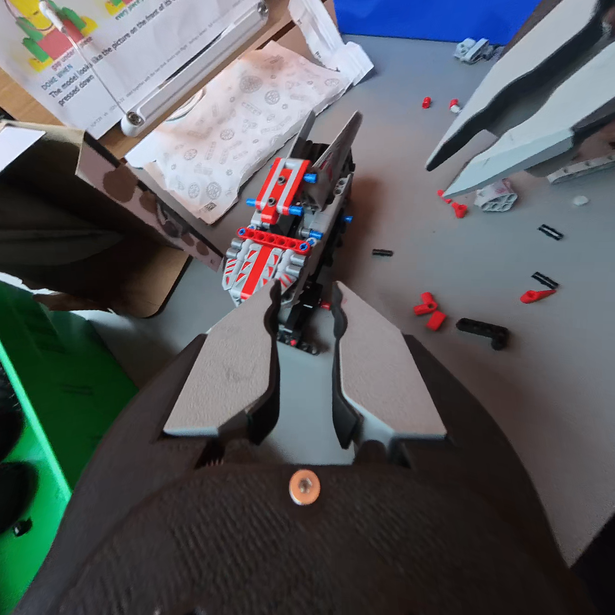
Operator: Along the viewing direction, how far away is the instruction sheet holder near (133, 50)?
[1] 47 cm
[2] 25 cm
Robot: 2
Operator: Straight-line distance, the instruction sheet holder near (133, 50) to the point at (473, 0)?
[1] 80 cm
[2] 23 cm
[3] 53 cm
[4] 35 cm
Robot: 4
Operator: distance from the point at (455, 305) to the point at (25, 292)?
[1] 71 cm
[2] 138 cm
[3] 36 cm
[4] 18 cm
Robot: 3
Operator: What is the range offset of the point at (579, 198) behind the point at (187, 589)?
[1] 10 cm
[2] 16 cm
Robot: 2
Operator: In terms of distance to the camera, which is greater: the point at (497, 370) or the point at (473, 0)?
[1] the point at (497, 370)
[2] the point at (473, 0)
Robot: 2
